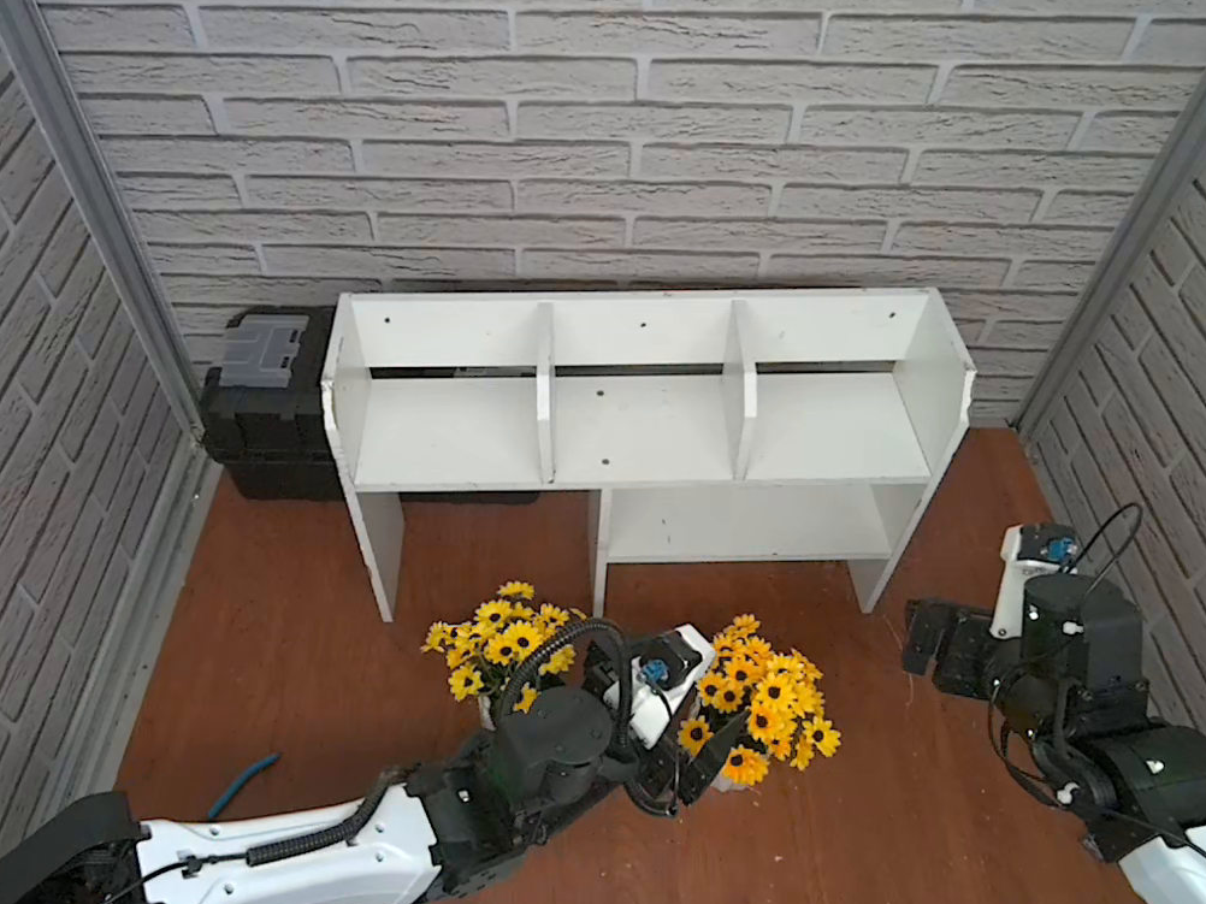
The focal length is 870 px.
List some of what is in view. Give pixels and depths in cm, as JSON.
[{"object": "black grey toolbox", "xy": [262, 409], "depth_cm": 102.6}, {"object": "white wooden shelf unit", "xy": [709, 421], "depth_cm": 89.4}]
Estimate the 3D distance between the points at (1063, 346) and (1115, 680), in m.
0.745
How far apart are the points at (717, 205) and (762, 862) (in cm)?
72.8
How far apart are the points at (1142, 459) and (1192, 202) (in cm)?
28.6
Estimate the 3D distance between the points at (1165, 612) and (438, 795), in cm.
86.5
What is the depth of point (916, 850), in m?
0.868
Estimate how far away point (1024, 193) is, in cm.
100.5
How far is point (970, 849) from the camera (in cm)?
86.9
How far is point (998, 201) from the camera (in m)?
1.016
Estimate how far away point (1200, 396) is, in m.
0.935
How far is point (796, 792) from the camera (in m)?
0.903
